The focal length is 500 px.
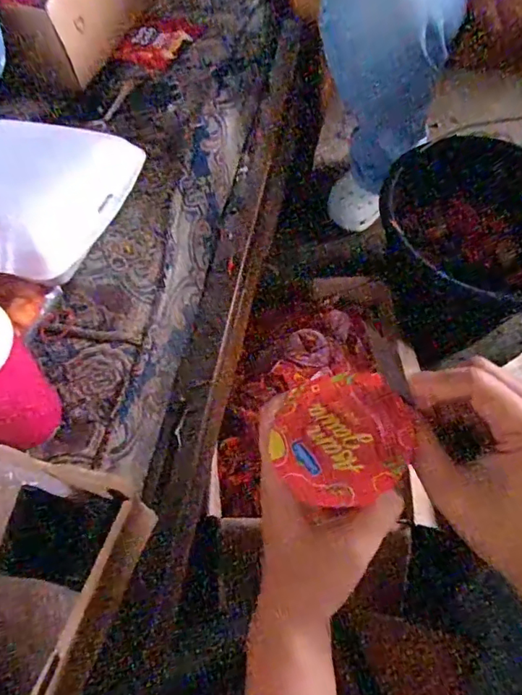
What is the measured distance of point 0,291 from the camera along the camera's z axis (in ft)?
1.519

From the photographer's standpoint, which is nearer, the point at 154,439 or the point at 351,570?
the point at 351,570

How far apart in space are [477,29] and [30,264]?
689 mm

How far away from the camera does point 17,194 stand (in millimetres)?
436

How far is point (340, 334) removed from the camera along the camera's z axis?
2.388ft

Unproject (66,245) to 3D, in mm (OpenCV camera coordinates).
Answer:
(-169, -88, 435)

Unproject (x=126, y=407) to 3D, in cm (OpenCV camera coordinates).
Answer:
(-11.9, 5.3, 44.1)

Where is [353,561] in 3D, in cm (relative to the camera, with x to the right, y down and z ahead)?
(4.7, 10.9, 25.5)

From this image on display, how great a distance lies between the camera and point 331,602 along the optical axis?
254 millimetres

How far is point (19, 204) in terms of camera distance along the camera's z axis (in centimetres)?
42.8

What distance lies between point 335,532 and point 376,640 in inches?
2.25

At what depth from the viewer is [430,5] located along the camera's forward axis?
72.6 cm

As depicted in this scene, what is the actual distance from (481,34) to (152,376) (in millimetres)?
669

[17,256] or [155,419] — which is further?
[155,419]

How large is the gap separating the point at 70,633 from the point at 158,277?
313 millimetres

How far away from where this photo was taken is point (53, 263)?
42.6cm

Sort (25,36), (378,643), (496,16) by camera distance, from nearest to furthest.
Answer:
(378,643) → (25,36) → (496,16)

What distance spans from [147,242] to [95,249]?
0.053 metres

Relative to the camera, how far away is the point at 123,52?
24.85 inches

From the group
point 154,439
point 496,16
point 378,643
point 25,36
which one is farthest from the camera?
point 496,16

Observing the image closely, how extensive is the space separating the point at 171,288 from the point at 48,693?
33.1 centimetres

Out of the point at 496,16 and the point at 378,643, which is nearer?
the point at 378,643

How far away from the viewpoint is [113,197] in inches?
18.34
